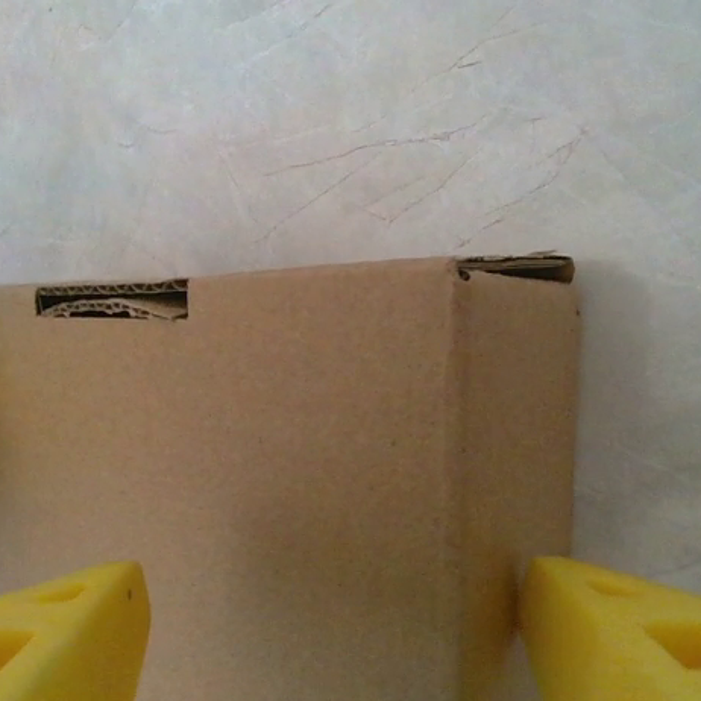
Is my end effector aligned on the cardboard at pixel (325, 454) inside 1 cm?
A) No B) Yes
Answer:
A
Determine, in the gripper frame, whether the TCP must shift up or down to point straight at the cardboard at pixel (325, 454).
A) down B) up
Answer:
B
